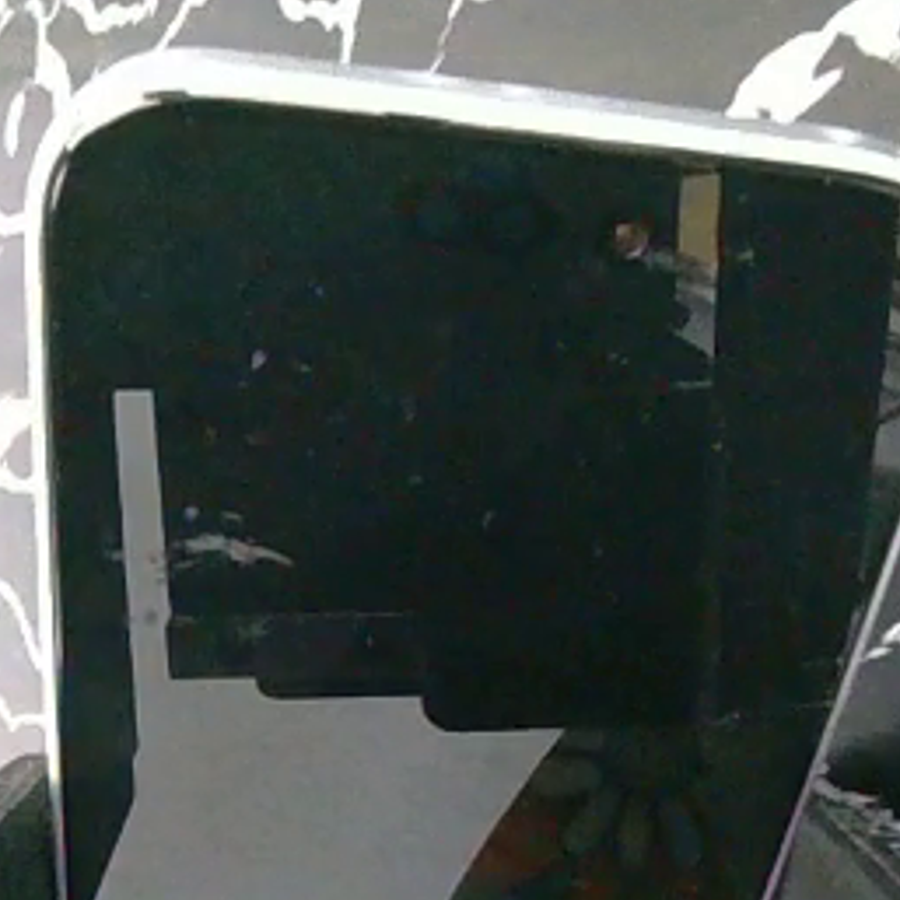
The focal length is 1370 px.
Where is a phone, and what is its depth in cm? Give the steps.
Position in the image: (481, 523)
Edge pixels: (45, 648), (836, 727)
Apparent size = √((836 - 45)² + (727 - 648)²) = 795 px
Actual size ≈ 6.9 cm
Distance from the camera = focal length × actual size / apparent size = 1370 × 6.9 / 795 = 11.9 cm
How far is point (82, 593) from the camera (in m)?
0.112
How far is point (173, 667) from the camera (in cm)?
11.6
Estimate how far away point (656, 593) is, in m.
0.113
